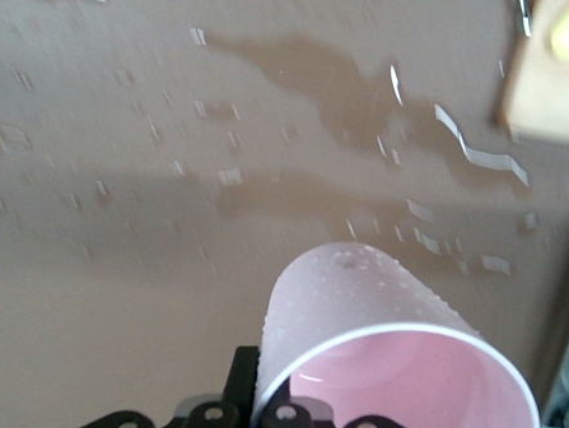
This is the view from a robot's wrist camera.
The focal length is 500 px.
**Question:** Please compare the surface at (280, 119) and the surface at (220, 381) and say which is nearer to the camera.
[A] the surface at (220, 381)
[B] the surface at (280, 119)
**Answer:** B

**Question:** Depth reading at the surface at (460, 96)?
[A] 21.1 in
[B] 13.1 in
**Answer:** B

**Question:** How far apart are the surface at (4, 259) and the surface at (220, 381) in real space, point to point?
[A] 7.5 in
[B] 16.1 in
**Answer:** A

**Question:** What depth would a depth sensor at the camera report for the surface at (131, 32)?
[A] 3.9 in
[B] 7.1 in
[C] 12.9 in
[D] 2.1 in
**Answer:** C

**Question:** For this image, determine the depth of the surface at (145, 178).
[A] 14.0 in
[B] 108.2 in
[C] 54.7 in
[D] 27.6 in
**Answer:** A

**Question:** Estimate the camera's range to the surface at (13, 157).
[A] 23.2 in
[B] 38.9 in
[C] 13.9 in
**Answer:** C

